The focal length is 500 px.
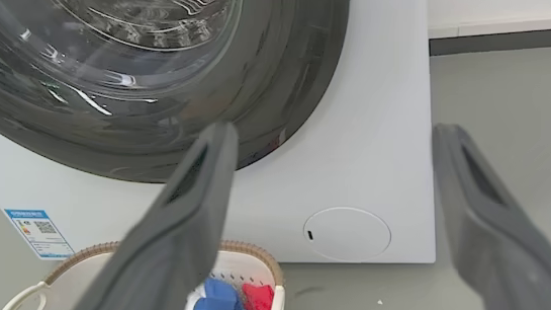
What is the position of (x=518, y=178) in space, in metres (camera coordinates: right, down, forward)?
(0.391, 0.039, 0.783)

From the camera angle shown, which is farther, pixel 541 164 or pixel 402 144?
pixel 541 164

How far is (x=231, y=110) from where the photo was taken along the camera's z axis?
50.7cm

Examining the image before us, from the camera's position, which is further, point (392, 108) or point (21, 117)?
point (21, 117)

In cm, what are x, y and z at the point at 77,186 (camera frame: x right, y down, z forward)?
(-25.8, 3.9, 68.9)

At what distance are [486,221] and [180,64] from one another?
507 millimetres

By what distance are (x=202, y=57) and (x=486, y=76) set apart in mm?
707

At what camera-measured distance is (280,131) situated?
0.499 m

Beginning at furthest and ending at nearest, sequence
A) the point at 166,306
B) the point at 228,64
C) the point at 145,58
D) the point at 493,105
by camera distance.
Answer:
the point at 493,105, the point at 145,58, the point at 228,64, the point at 166,306

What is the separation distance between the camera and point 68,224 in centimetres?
75.1

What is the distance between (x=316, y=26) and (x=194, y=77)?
16.8cm

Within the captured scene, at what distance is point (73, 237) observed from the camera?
77.0 centimetres

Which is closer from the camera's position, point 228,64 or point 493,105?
point 228,64

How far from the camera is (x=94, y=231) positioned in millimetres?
748

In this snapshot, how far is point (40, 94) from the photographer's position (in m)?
0.569

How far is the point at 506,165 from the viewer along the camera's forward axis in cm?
80.9

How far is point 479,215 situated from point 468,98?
95.5 centimetres

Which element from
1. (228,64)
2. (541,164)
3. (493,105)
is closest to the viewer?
(228,64)

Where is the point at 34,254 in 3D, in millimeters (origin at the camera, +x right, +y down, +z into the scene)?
(-401, 164, 897)

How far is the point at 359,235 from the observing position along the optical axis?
65.3cm

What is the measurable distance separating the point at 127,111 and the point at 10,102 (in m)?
0.131

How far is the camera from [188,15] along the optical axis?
54.4 cm
